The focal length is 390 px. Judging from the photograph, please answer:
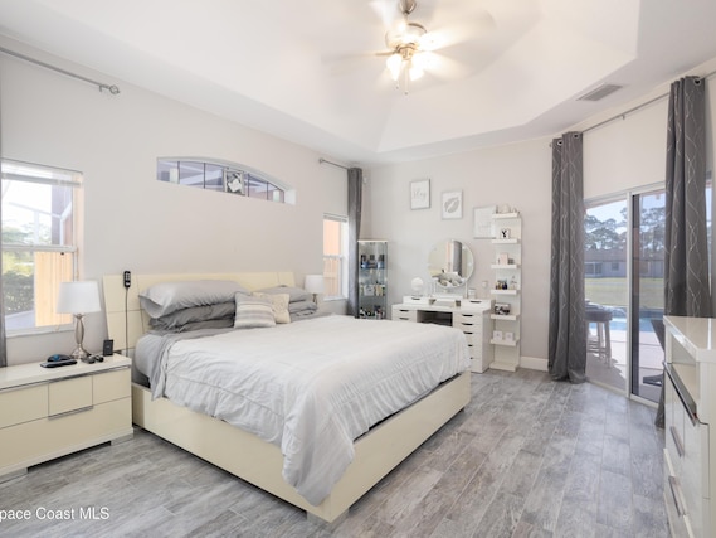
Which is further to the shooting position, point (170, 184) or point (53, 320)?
point (170, 184)

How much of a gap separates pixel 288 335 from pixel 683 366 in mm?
2438

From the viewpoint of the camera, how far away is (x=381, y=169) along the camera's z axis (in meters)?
6.06

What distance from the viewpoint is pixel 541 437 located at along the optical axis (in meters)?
2.96

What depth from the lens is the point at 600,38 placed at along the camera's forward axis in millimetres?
3030

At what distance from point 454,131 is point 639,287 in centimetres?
256

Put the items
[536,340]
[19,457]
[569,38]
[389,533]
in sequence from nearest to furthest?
1. [389,533]
2. [19,457]
3. [569,38]
4. [536,340]

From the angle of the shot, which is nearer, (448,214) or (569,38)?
(569,38)

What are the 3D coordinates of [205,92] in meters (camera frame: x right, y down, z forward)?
(-1.39, -1.60, 3.45)

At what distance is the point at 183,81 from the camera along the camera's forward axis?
3235 mm

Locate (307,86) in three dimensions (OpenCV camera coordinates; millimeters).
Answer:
(-514, -1832, 3855)

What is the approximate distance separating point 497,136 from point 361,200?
83.7 inches

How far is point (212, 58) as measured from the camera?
10.2 feet

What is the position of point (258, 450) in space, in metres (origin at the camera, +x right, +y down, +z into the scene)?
(-0.55, 1.00, 2.10)

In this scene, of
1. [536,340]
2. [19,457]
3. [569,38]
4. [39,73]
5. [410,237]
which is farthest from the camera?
[410,237]

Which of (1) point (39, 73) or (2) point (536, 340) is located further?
(2) point (536, 340)

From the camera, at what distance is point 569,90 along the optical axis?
12.1 ft

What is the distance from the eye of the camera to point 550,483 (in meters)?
2.34

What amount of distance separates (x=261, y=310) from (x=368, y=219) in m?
3.18

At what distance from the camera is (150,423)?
2791mm

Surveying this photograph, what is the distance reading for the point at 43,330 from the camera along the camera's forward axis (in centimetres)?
276

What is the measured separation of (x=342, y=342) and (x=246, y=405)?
837 millimetres

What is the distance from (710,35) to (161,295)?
4.40 m
